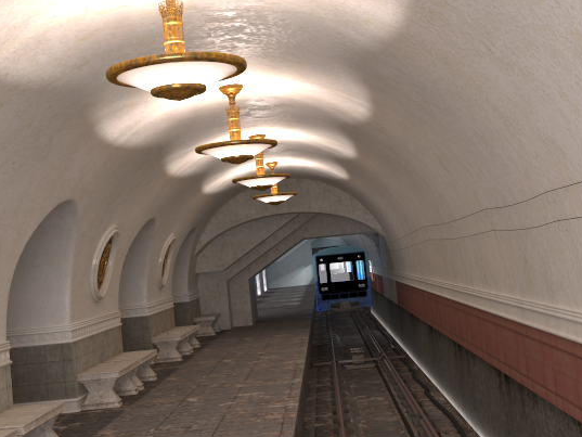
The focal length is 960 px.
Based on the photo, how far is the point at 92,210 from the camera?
13464 mm

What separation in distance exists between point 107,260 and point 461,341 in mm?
5757

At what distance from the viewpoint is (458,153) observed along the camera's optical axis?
9845mm

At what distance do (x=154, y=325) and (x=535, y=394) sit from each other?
37.3 ft

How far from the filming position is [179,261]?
83.4 ft

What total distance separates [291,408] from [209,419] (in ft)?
3.37

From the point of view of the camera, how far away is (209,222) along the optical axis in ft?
85.6

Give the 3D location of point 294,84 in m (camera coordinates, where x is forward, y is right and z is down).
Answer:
(11.48, 0.04, -1.61)

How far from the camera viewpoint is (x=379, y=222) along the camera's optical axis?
25361mm

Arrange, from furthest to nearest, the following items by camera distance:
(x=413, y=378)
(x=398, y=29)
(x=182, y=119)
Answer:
(x=413, y=378) → (x=182, y=119) → (x=398, y=29)

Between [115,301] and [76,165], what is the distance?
553 cm

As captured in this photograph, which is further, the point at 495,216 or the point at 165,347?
the point at 165,347

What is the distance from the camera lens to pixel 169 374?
56.2 feet

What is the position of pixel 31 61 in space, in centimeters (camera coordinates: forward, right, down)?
(779, -211, -128)

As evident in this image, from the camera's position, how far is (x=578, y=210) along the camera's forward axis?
270 inches

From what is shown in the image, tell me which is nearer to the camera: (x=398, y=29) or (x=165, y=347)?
(x=398, y=29)

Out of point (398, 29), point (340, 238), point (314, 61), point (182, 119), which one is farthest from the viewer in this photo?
point (340, 238)

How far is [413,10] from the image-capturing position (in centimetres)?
667

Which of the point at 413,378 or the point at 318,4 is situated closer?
the point at 318,4

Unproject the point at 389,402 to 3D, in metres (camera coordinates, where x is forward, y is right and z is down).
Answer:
(18.91, 1.93, 3.61)

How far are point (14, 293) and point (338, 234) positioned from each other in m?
15.8

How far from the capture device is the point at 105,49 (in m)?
8.52

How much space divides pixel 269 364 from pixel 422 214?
12.9 feet
